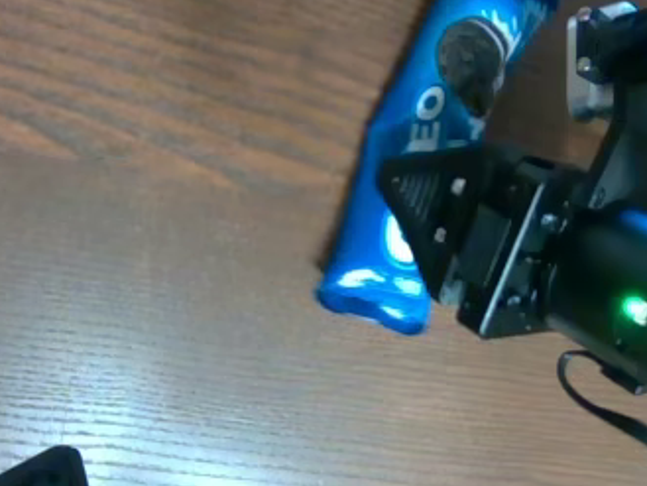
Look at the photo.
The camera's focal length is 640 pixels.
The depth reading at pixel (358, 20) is 325 millimetres.
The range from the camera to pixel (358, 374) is 336 millimetres.
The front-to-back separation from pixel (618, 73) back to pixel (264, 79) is 101 millimetres.
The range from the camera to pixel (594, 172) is 224 millimetres.
